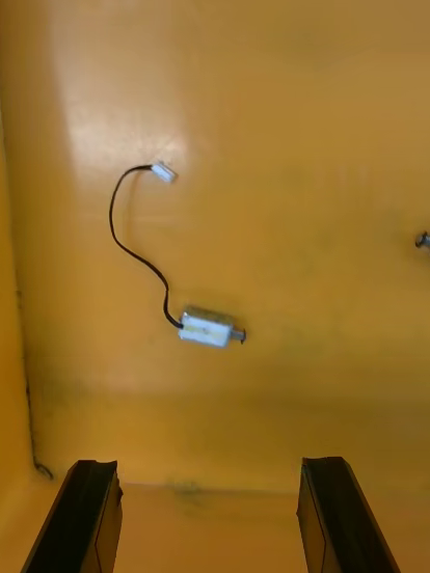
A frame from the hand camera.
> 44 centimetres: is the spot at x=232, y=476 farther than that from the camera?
No
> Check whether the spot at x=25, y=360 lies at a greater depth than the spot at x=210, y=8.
Yes
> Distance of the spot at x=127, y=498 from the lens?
19.8 centimetres
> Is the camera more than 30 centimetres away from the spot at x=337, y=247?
No
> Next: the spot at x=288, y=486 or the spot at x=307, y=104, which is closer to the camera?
The spot at x=307, y=104
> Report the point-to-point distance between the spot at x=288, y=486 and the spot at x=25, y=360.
13.9 centimetres
